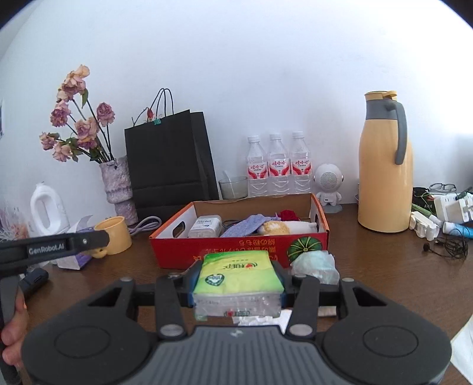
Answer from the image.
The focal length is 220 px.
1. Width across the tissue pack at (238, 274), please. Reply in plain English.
For the tissue pack at (238, 274), the width is 4.3 cm.
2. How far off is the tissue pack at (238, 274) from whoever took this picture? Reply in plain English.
The z-distance from the camera to the tissue pack at (238, 274) is 11.4 cm.
